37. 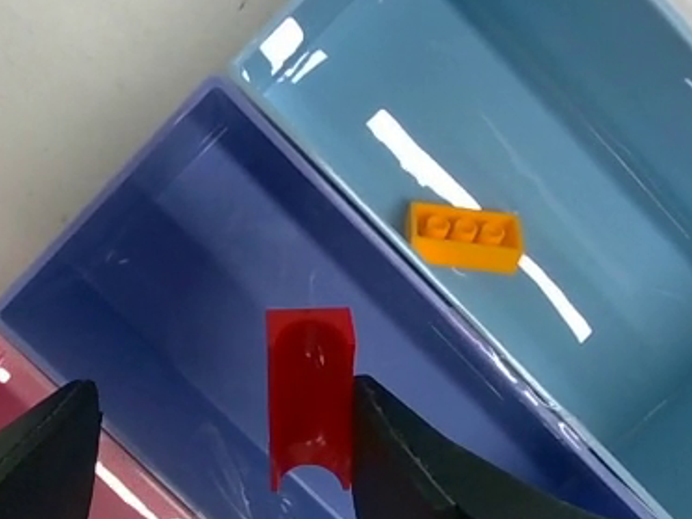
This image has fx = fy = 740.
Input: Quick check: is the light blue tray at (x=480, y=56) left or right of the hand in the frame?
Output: Right.
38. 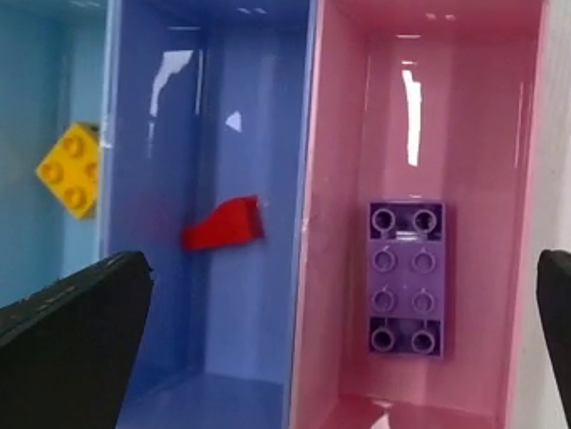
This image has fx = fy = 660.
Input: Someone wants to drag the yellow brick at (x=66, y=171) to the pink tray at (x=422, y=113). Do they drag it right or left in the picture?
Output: Right.
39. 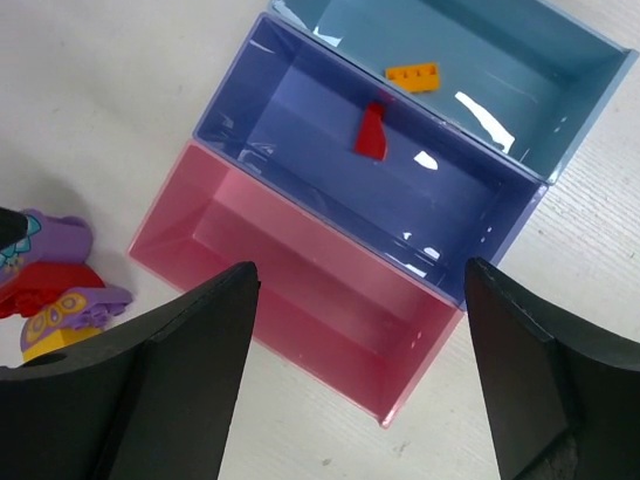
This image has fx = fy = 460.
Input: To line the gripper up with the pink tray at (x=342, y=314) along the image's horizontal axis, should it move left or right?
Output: Left.
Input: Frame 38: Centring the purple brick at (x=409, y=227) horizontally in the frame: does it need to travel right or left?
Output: Left.
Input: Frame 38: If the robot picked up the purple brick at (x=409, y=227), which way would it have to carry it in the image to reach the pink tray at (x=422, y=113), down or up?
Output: Up.
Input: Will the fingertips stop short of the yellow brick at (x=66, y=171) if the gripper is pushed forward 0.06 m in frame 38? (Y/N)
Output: Y.
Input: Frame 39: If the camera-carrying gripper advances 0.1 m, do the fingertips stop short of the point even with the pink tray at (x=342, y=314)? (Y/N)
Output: N.
